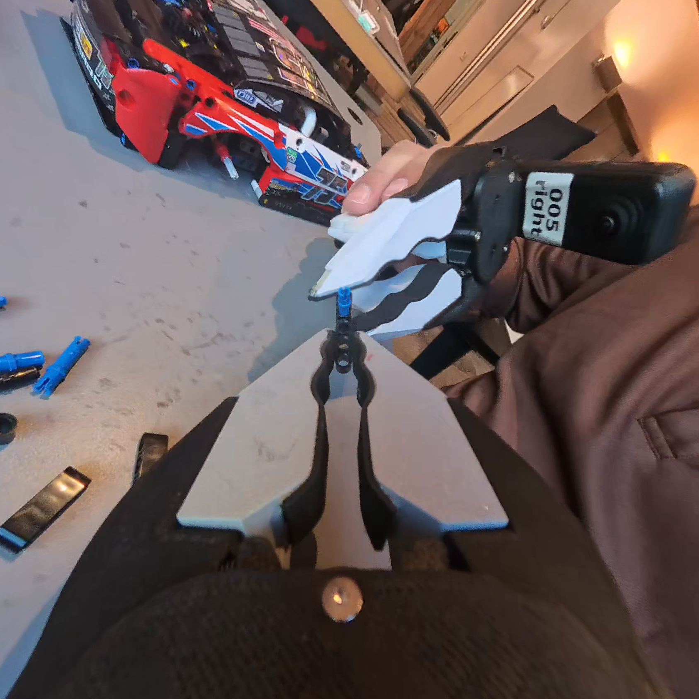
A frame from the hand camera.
Which is closest to the camera between pixel (666, 118) and pixel (342, 522)? -> pixel (342, 522)
Compute the depth of pixel (98, 665) in camera coordinates. Report lengths in centimeters. Number only. -> 4
Any idea how far pixel (146, 53) is from pixel (545, 191)? Report lengths in centimeters. Number only. -> 23
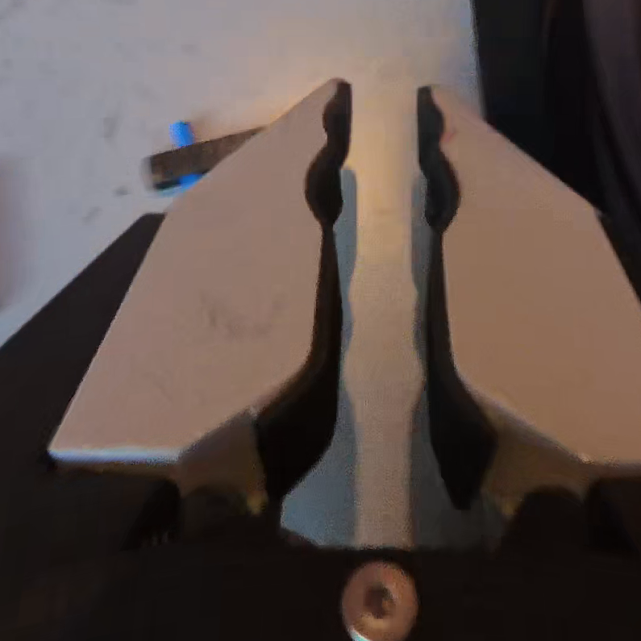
Which is closest to the camera between pixel (343, 267) and pixel (282, 602)? -> pixel (282, 602)
Compute the depth of pixel (597, 494) in camera coordinates. Report lengths in centimeters. Number only. -> 7
Any idea how far pixel (503, 443) is from pixel (343, 267)? Report lengths in centimeters. Number only. -> 11
